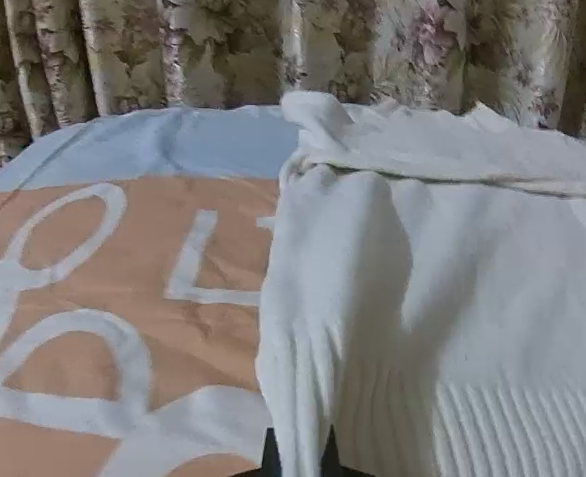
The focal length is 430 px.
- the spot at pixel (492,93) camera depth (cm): 75.0
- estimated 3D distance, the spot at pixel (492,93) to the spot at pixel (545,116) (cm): 12.1
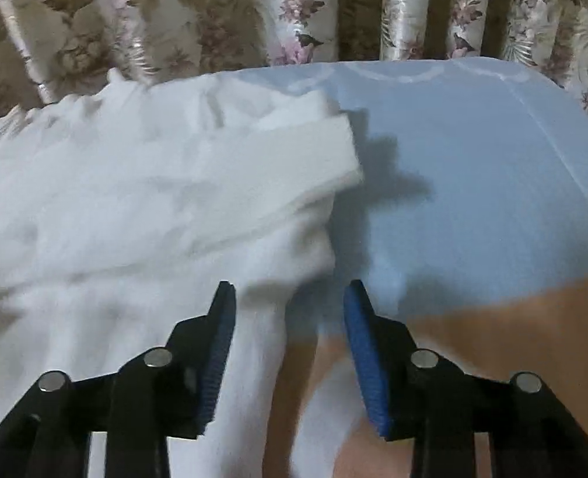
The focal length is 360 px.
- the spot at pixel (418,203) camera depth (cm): 18.4
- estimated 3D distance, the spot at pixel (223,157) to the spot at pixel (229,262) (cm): 7.3
